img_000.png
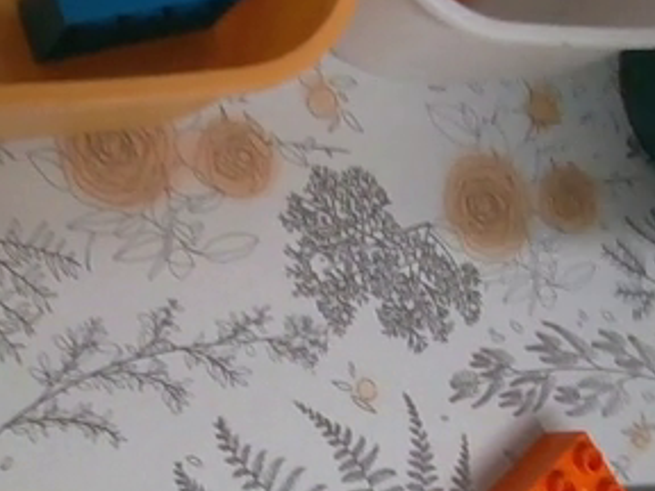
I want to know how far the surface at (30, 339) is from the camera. About 24.9 centimetres from the camera.
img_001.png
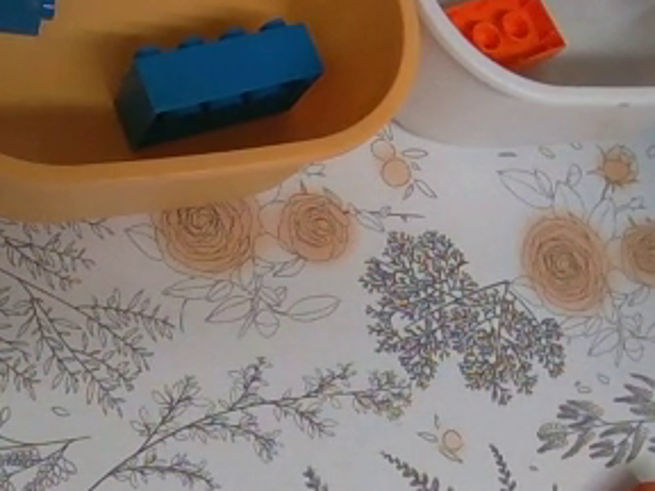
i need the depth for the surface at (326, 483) Estimated at 29.6 centimetres.
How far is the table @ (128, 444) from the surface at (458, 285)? Around 14.0 centimetres, point to point.
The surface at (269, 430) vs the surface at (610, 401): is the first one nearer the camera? Yes.
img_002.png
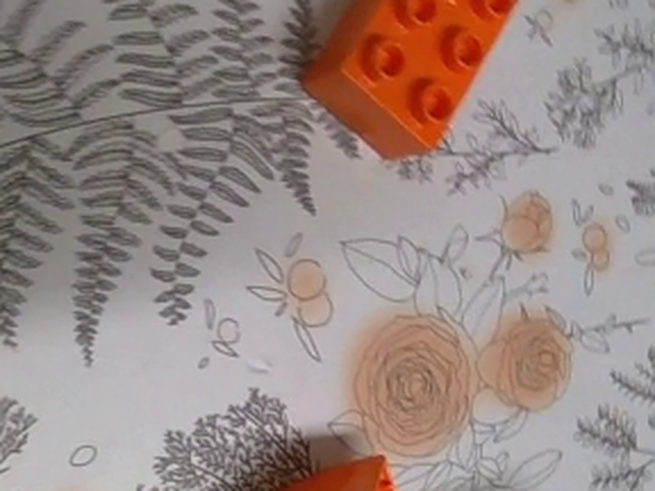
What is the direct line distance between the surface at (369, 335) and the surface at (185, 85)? Straight line: 7.9 centimetres.
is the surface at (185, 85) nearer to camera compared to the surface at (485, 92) Yes.
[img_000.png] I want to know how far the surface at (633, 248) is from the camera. It's about 38.8 centimetres away.
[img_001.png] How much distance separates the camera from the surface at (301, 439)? Roughly 29.8 centimetres from the viewpoint.
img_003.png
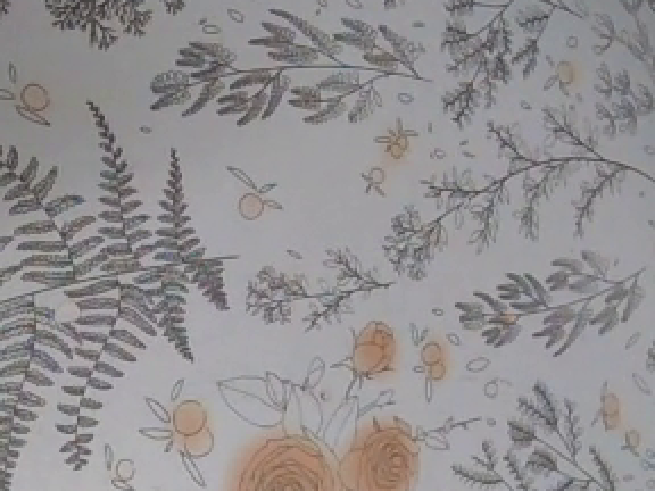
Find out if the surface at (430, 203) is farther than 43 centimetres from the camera No.
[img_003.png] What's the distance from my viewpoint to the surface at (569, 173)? Estimated at 36.8 centimetres.
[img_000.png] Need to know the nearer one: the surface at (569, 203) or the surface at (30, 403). Looks like the surface at (30, 403).
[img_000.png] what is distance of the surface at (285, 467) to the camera The depth is 28.4 centimetres.
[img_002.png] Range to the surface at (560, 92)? 26.9 centimetres or so.
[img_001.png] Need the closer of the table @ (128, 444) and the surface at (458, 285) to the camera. It's the table @ (128, 444).
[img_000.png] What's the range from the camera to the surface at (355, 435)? That's 30.1 centimetres.
